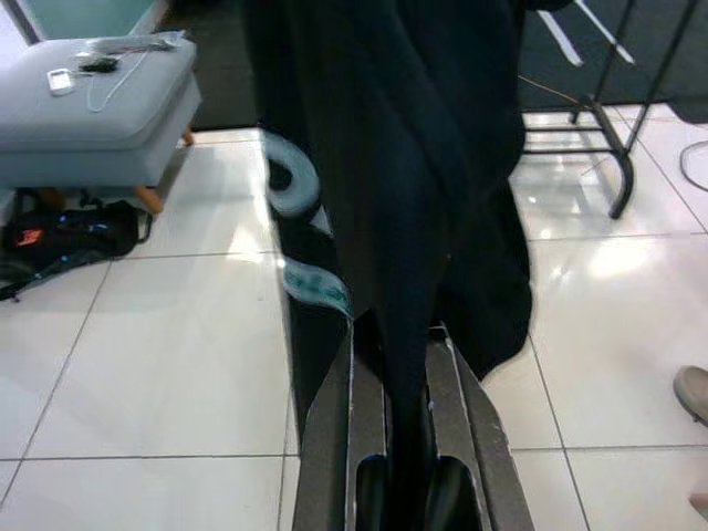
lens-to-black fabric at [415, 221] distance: 81 millimeters
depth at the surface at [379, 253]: 82 millimeters
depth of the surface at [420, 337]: 78 millimeters
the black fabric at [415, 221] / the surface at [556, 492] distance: 952 millimeters
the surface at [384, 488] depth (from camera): 63 millimeters
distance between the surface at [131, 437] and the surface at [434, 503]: 996 millimeters
